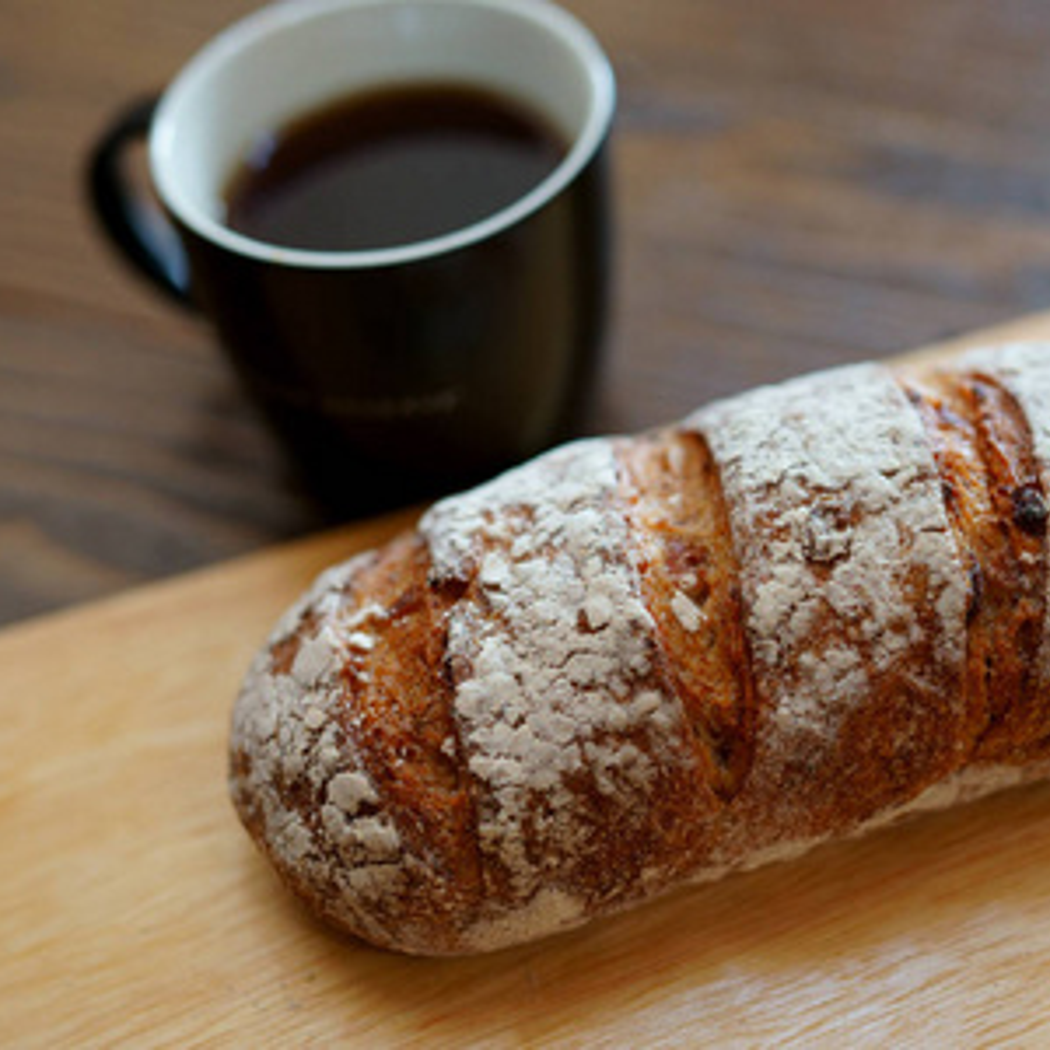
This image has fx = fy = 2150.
What is the distance between the camera and the mug handle at x=134, y=208? A rough figure will do.
The camera is 44 cm from the mug handle at x=134, y=208.
Which sits in front relative to the camera, the bread loaf at x=729, y=645 or the black coffee at x=390, y=169?
the bread loaf
Measure the black coffee at x=390, y=169 for me, longest side. A rough figure will do.
Approximately 7 cm.
